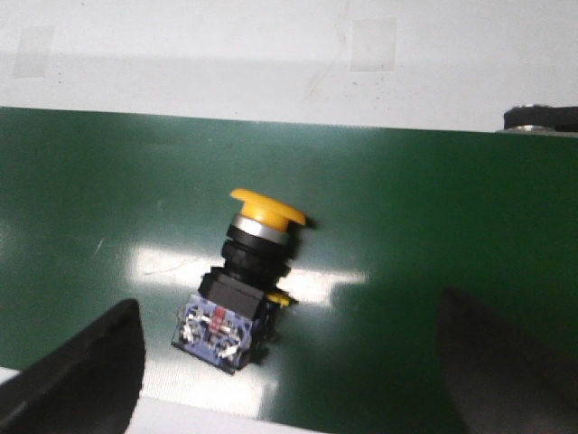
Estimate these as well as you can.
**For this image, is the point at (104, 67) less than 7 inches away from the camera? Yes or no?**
No

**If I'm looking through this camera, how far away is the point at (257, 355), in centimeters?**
21.6 centimeters

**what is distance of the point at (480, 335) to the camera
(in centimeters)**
9.3 centimeters

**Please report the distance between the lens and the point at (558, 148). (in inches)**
8.3 inches

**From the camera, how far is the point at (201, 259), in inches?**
9.0 inches

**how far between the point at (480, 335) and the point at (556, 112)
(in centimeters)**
19.1 centimeters

